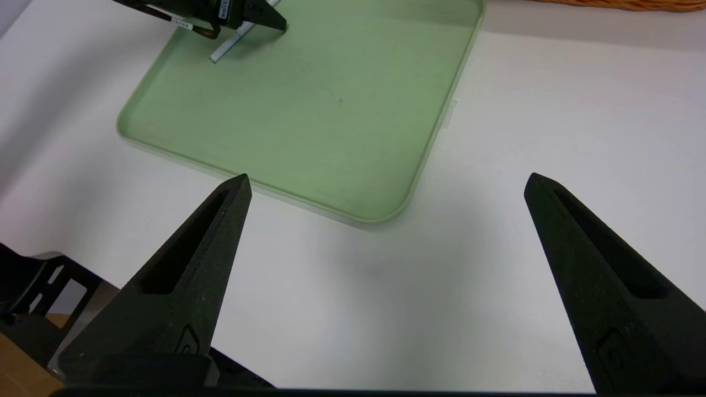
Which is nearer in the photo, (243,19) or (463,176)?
(463,176)

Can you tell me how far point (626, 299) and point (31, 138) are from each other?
663mm

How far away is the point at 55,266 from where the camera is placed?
52.9cm

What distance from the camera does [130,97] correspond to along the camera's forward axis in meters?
0.443

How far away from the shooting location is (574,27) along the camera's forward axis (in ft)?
1.054

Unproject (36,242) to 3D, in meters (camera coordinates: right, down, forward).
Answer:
(-0.371, 0.048, 0.412)

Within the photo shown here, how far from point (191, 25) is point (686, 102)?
17.56 inches

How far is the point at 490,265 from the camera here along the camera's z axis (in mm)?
266

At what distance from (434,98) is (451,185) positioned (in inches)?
3.48

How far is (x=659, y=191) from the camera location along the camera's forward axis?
0.253 metres

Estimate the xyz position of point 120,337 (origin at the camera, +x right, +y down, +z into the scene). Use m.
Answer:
(-0.041, 0.024, 0.062)

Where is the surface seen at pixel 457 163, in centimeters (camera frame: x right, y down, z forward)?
(8.6, -3.2, 30.4)

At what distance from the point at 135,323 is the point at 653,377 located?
0.092m

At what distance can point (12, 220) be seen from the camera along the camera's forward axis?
0.437m

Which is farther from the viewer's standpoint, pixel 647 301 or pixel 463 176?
pixel 463 176

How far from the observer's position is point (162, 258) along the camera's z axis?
81 mm

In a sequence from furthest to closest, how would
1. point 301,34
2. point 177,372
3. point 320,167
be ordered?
1. point 301,34
2. point 320,167
3. point 177,372

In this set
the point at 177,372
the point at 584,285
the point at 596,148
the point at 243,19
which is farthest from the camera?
the point at 243,19

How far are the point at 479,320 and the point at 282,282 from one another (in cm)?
16.1

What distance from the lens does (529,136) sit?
0.295m

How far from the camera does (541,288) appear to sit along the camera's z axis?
0.251 meters

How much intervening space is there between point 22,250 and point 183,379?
0.510m

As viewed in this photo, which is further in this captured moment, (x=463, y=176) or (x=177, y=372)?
(x=463, y=176)
